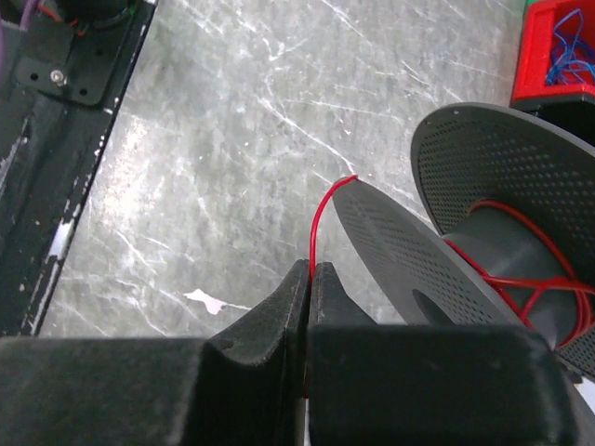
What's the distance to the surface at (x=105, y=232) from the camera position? about 365 mm
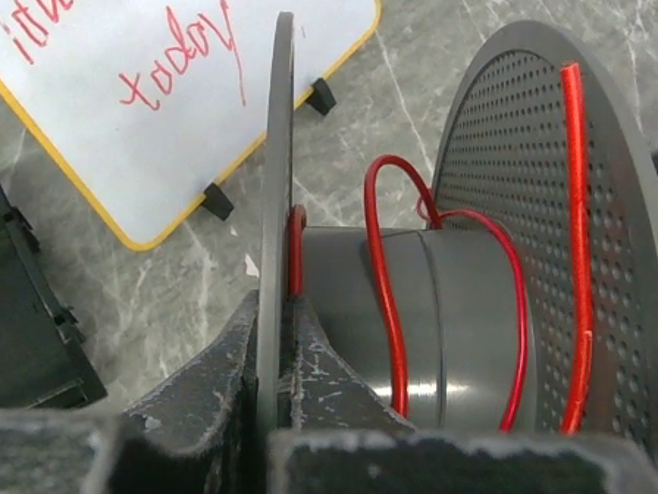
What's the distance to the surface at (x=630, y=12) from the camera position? about 743 mm
